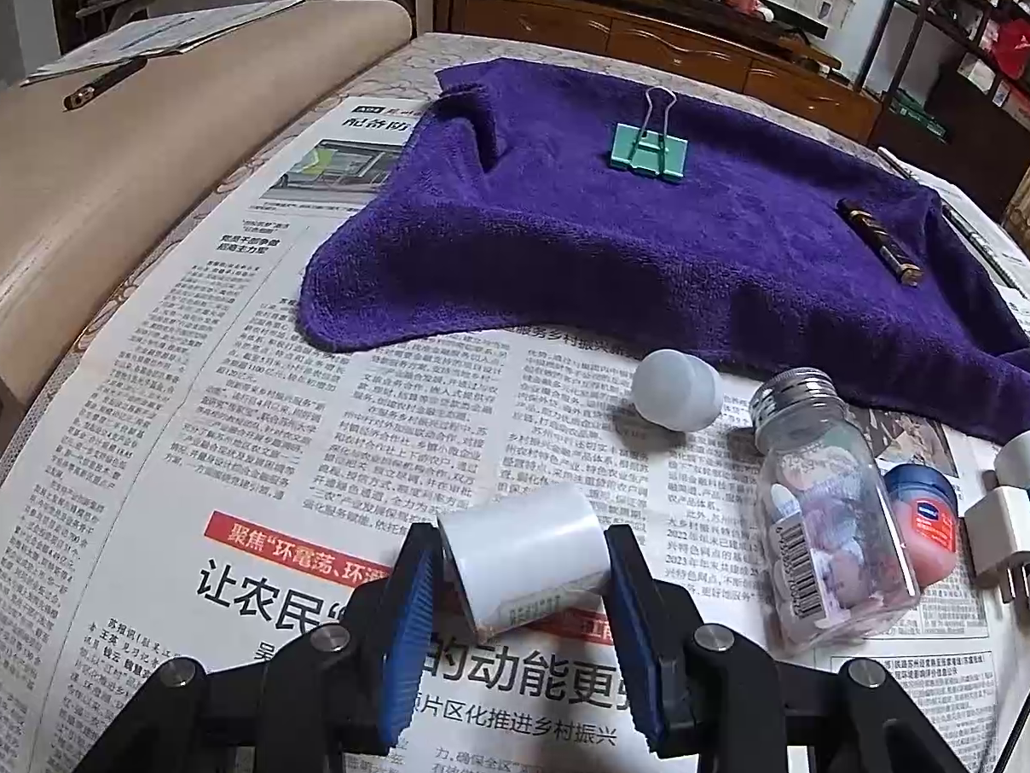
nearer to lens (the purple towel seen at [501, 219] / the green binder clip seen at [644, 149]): purple towel
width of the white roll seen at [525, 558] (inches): 1.2
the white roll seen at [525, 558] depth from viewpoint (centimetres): 9.9
